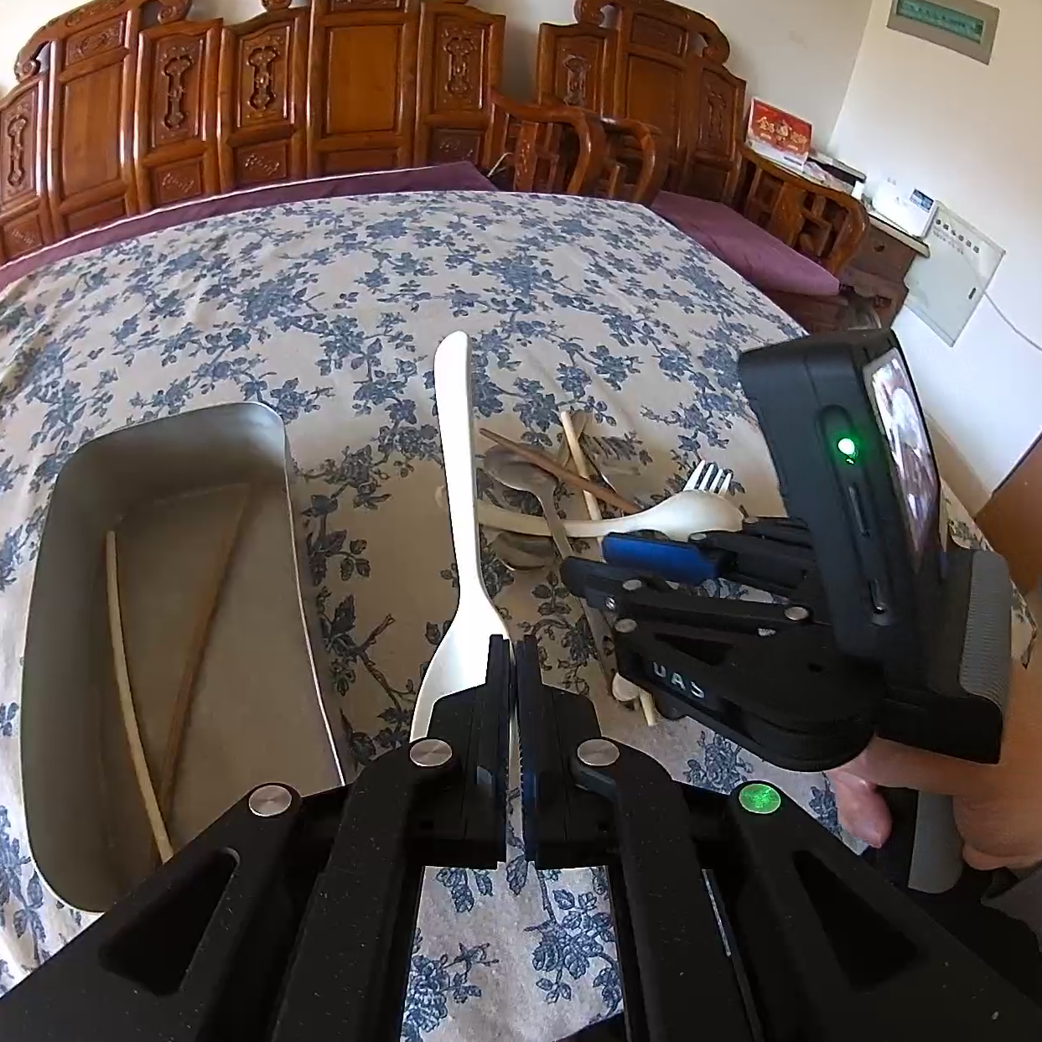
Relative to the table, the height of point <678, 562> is 41mm.
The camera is 205mm above the table.
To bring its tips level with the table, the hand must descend 82mm.
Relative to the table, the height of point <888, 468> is 157mm.
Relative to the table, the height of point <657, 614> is 64mm.
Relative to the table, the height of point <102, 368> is 0mm.
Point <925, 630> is 136mm above the table.
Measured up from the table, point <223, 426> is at 43mm.
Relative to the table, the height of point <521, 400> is 0mm.
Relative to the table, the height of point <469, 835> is 126mm.
